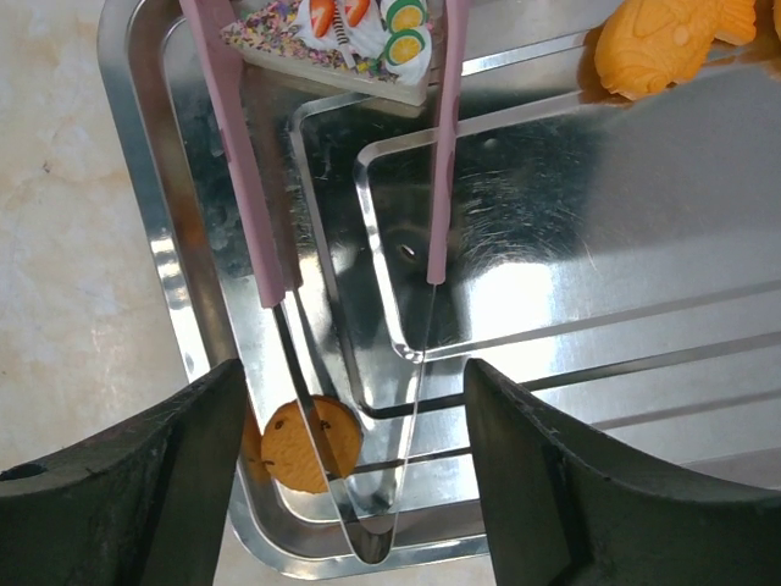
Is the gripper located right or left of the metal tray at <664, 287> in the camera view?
left
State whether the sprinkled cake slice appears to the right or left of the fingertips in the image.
left
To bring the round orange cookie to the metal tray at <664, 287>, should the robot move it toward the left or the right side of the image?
right
